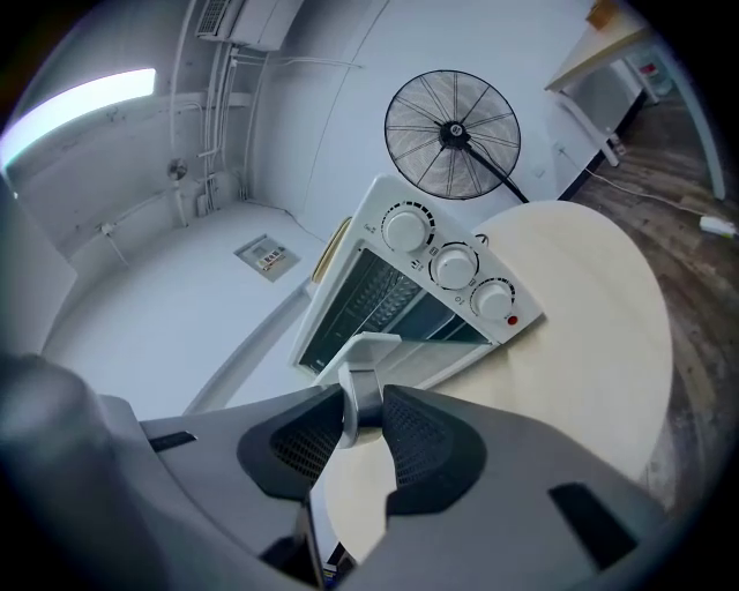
Operator: Need depth of the oven at (450,267) from the camera. (in inches) Leave out the unit.
Robot: 6.3
Operator: How far is it from the door handle at (360,394) over to the oven at (450,267)? (in inches) Leave out the unit.
Robot: 5.4
Operator: From the camera's point of view, which is nearer: the door handle at (360,394) or pixel (482,184)?
Robot: door handle at (360,394)
Operator: From the camera, how far is pixel (219,212)? (in inches) Leave out the unit.
Robot: 62.8
Operator: Could you work out the distance between pixel (216,219) and pixel (219,212)? (in inches) Leave out the unit.
Robot: 6.3
Operator: How far is pixel (497,264) from where the picture was taken? (in inches) Leave out the unit.
Robot: 5.9
Operator: Work out whether pixel (413,230) or pixel (310,170) is the more distant one.
Robot: pixel (310,170)
Operator: Depth estimate for pixel (216,219), please. (in inches) Leave out the unit.
Robot: 59.7
